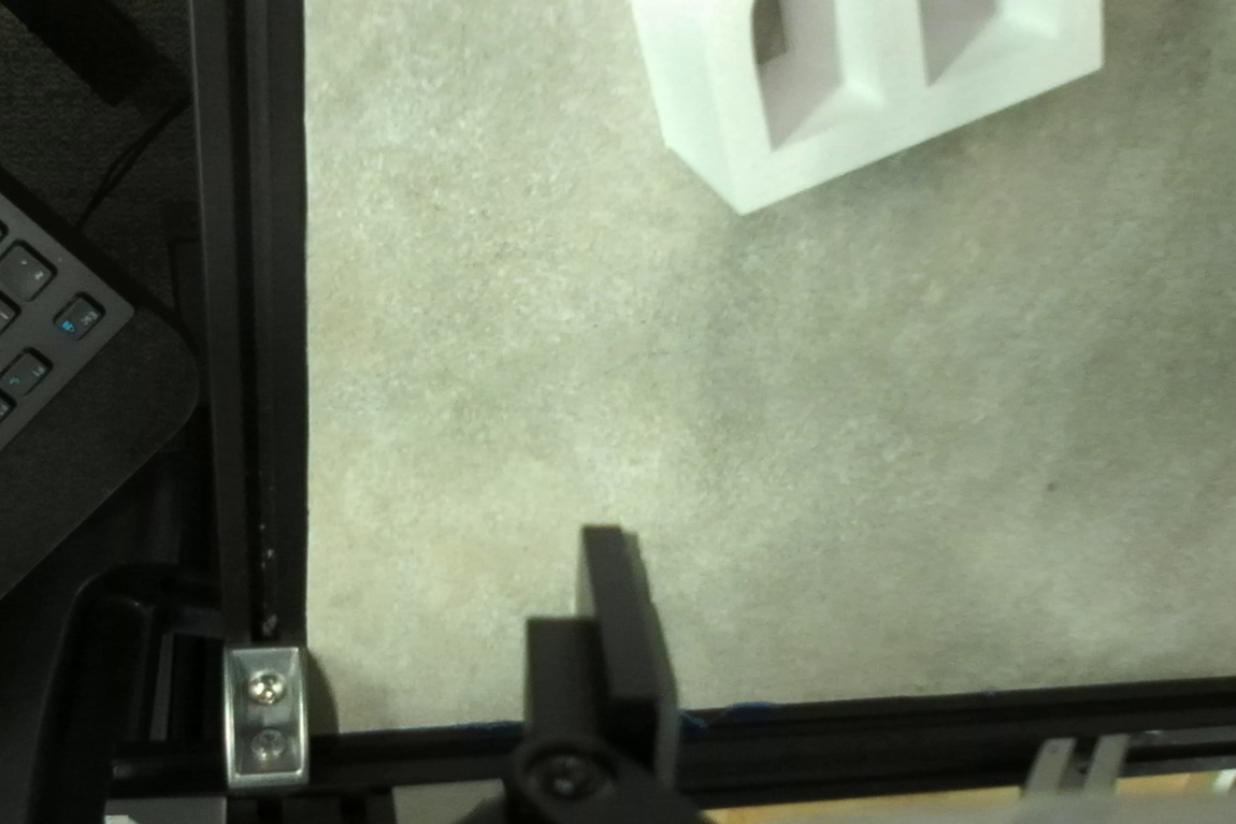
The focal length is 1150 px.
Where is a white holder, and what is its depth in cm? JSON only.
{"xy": [824, 57], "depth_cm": 19.7}
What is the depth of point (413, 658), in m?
0.29
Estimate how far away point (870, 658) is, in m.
0.32
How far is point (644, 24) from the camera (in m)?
0.21
